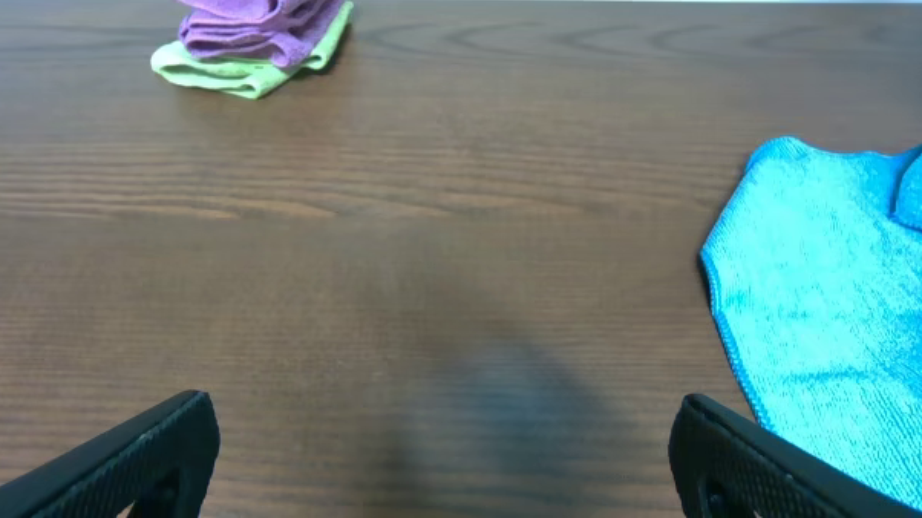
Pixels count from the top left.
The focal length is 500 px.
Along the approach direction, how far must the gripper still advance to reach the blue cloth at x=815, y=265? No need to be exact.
Approx. 7 in
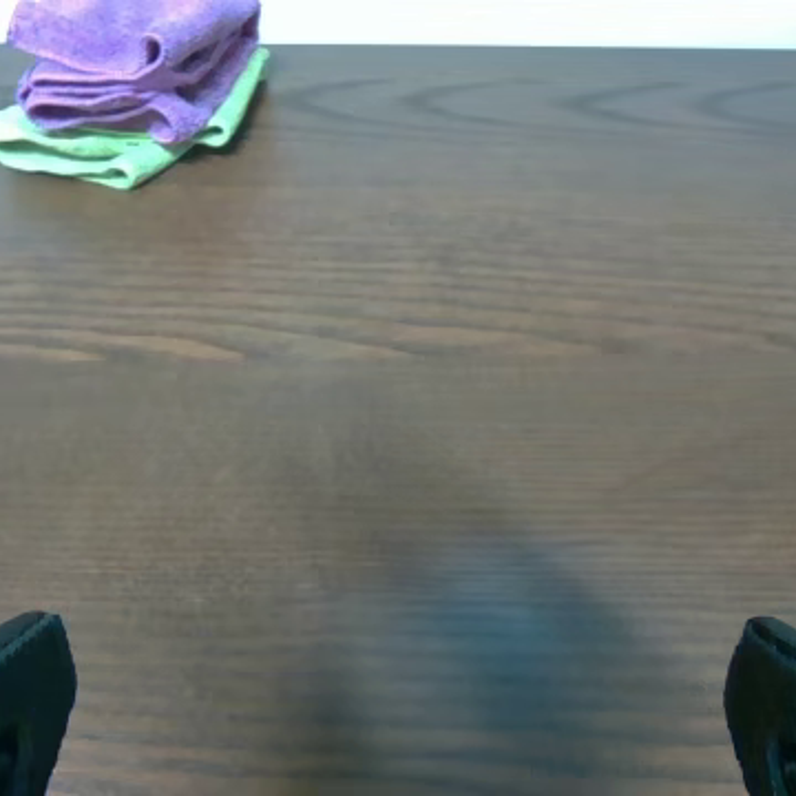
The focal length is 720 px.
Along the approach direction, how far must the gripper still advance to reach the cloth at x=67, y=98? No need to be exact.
Approx. 14 in
